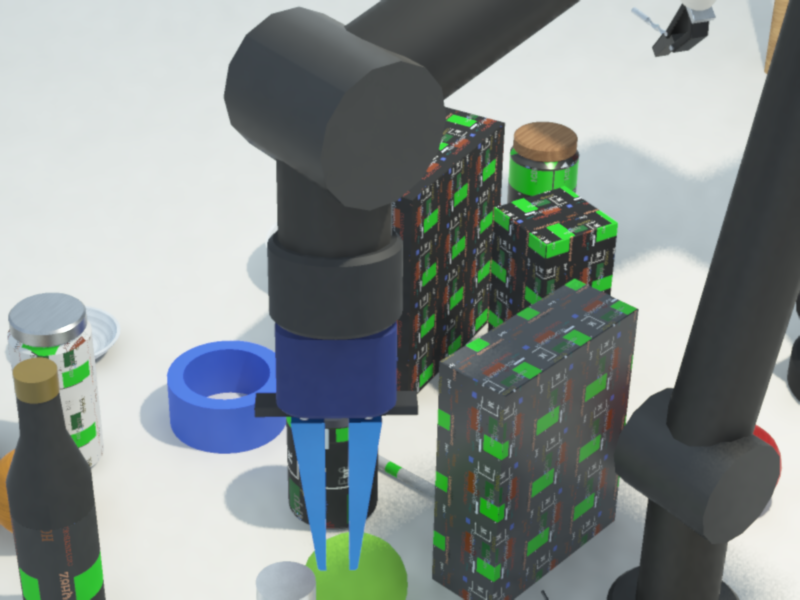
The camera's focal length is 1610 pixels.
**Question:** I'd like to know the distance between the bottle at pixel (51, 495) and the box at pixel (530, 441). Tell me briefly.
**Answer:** They're about 34.1 cm apart.

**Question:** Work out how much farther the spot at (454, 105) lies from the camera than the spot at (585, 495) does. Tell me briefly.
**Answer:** It's 71.2 cm farther away.

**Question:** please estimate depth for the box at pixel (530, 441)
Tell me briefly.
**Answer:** 116.4 cm, roughly.

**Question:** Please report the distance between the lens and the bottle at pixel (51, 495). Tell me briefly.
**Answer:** Around 111.5 cm.

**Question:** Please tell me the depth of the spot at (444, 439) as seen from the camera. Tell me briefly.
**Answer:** Roughly 117.9 cm.

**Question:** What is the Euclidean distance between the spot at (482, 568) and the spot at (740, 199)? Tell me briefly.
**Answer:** Roughly 35.7 cm in a straight line.

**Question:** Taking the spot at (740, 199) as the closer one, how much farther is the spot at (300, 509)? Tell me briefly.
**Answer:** 27.7 cm.

